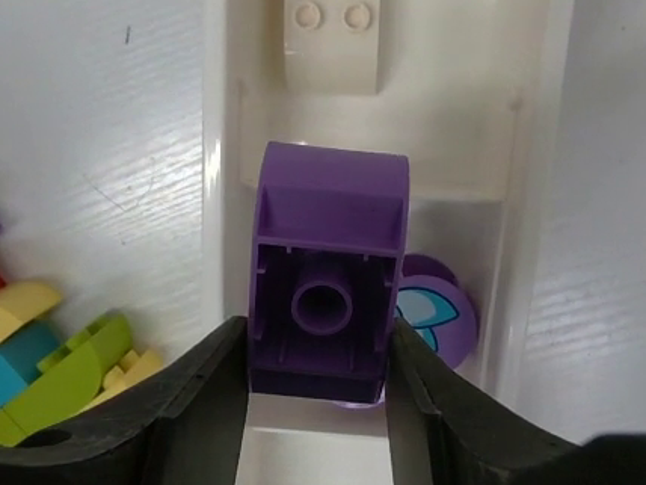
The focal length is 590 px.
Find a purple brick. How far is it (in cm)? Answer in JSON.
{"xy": [331, 206], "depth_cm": 12.3}
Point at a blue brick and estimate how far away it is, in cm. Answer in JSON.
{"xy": [5, 372], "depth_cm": 22.4}
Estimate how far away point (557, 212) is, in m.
0.229
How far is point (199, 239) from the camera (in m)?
0.239
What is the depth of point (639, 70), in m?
0.215
